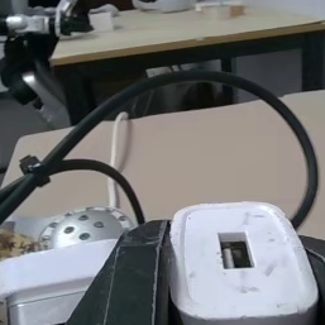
How far does the camera sit from the spot at pixel (215, 283)? ~7.3 centimetres
How far into the scene is the white charger at (243, 295), counting from the camera? ~7.1 centimetres
Which lies at the greater depth: the spot at pixel (33, 269) or the spot at pixel (108, 295)? the spot at pixel (33, 269)
What's farther from the viewpoint: the spot at pixel (225, 224) or the spot at pixel (117, 320)? the spot at pixel (225, 224)
